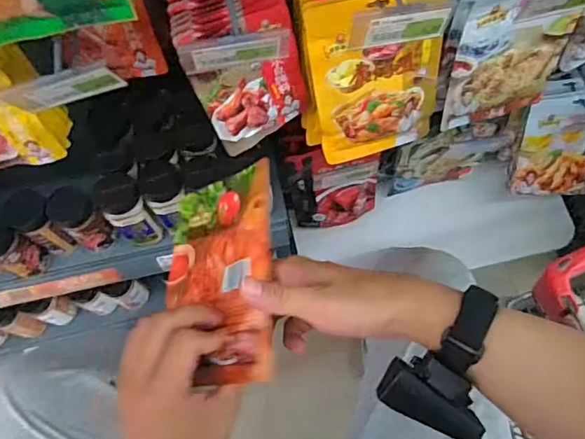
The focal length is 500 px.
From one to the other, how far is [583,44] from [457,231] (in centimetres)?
60.1

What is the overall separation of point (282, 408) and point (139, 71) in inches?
26.56

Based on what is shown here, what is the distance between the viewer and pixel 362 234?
4.096 feet

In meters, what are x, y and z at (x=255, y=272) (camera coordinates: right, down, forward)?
(-0.029, 0.041, 0.393)

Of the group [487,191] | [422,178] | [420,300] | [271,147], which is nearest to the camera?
[420,300]

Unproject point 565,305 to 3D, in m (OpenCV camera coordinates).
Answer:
(0.212, 0.067, 0.384)

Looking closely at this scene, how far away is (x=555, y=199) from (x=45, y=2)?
40.15 inches

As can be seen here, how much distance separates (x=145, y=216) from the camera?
692 millimetres

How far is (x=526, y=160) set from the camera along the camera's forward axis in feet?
2.864

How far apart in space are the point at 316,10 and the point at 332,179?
28.5 cm

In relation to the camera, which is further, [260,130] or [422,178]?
[422,178]

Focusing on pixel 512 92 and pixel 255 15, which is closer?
pixel 255 15

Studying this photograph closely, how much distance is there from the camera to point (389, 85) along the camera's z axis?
59.3 centimetres

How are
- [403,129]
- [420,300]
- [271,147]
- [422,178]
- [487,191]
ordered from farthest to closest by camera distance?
1. [487,191]
2. [422,178]
3. [271,147]
4. [403,129]
5. [420,300]

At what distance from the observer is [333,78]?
569 mm

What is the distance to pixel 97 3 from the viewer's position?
1.353 ft

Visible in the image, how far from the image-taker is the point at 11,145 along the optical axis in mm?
600

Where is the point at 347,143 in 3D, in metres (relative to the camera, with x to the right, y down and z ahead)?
(0.074, -0.102, 0.654)

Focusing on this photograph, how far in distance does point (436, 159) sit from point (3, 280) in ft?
2.401

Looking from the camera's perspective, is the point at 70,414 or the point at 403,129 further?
the point at 403,129

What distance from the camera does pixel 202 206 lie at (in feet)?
1.543

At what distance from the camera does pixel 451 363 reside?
0.340 metres

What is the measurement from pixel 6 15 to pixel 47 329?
2.174 feet
